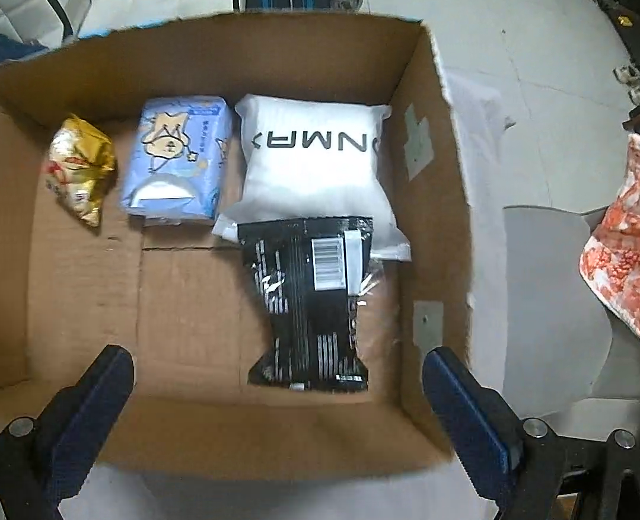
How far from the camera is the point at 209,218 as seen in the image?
247mm

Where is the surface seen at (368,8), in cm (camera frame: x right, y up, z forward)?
(22.3, 97.9, 118.0)

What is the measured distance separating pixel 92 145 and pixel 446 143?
0.24 m

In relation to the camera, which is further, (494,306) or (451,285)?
(494,306)

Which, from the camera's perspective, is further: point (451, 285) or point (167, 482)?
point (167, 482)

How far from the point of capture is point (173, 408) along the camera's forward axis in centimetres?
23.4

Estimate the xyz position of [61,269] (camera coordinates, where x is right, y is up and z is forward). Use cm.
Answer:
(-21.9, -1.0, 25.6)

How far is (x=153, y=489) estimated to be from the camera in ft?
0.79

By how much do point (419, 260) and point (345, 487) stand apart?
18.9cm

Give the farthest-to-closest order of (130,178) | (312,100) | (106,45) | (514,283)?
(514,283), (312,100), (130,178), (106,45)

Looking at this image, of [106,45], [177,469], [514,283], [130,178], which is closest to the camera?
[177,469]

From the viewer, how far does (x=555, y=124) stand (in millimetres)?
1167

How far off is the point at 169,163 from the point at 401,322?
205 mm

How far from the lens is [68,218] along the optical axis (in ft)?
0.86

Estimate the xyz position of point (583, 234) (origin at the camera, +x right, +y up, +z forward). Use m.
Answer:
(0.568, 0.048, 0.629)

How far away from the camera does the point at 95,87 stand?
0.722 ft

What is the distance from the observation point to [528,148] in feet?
3.71

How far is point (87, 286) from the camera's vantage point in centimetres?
25.7

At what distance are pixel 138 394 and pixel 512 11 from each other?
196.1 centimetres

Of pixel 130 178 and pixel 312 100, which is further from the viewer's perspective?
pixel 312 100

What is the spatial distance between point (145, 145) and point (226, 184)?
2.82 inches

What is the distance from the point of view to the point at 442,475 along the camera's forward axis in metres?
0.26

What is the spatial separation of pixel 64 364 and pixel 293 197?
9.34 inches
